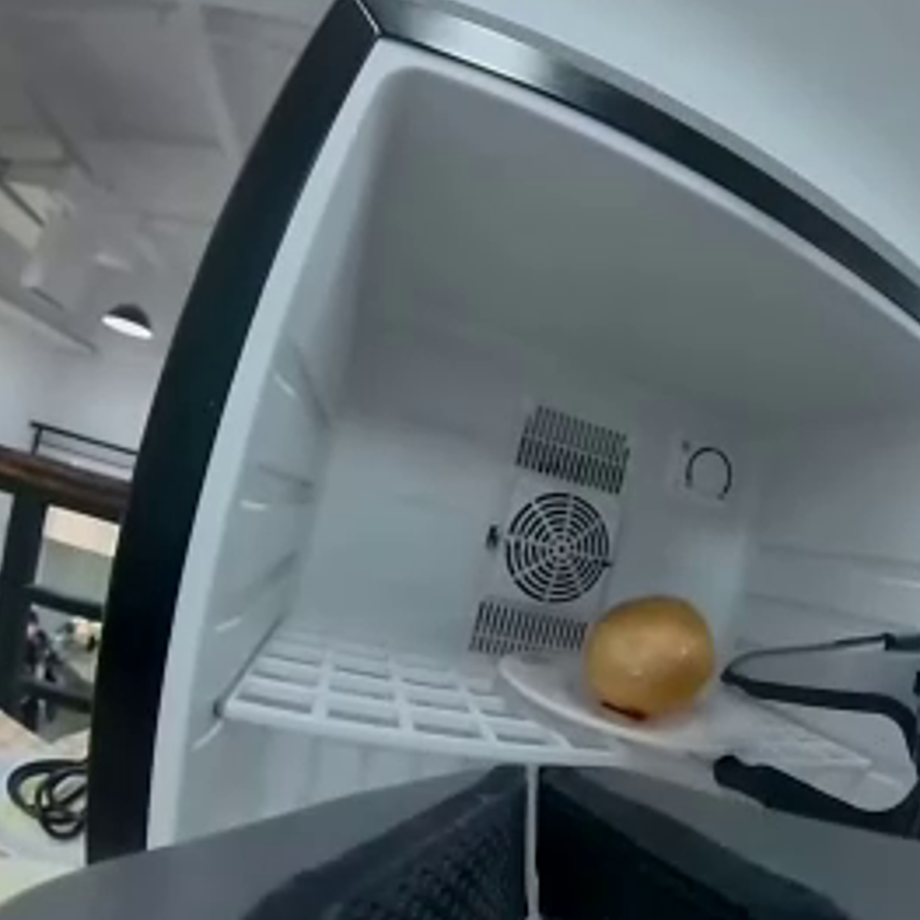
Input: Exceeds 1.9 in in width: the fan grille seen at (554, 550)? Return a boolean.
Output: true
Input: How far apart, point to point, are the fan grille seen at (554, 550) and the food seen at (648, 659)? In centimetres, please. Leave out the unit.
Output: 14.4
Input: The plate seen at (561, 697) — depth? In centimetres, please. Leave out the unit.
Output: 26.6
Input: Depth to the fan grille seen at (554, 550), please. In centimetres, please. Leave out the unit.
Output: 38.8
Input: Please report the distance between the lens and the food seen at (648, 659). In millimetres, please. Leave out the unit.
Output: 257
